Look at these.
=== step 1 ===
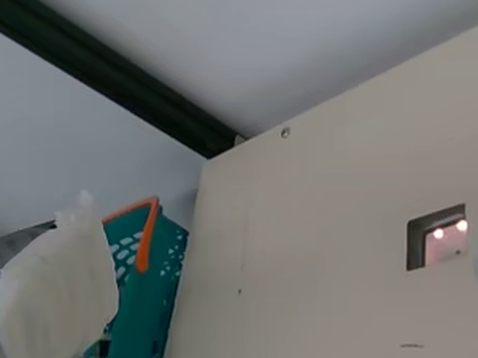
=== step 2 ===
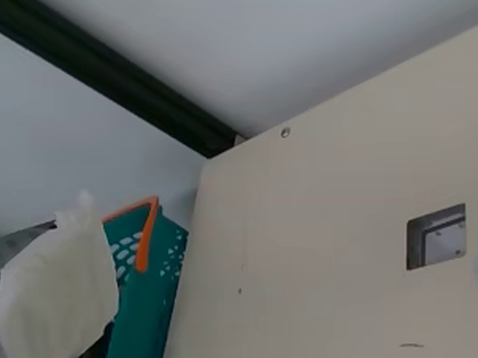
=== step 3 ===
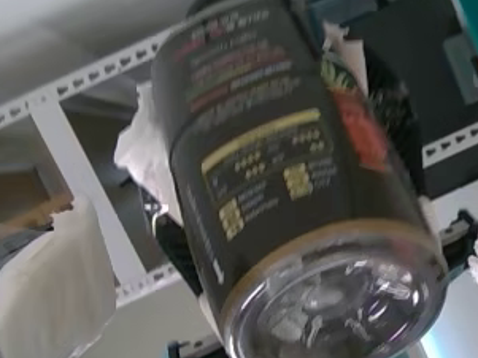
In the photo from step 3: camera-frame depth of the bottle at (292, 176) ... 15.4 cm
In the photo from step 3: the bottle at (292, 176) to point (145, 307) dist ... 262.9 cm
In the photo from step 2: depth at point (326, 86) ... 80.4 cm
